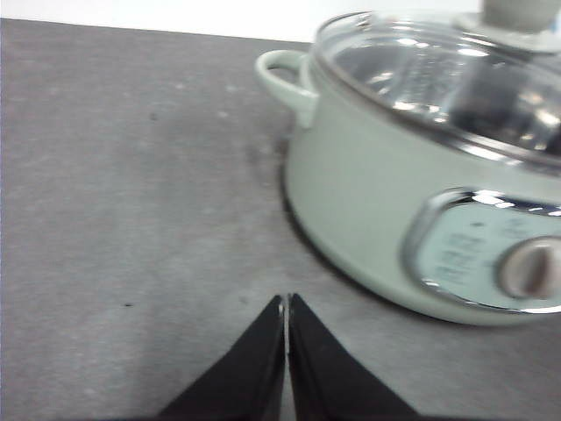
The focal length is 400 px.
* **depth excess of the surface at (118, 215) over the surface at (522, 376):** 6.5 cm
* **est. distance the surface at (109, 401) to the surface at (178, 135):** 28.1 cm
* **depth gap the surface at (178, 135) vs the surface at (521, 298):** 20.7 cm
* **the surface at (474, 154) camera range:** 19.1 cm
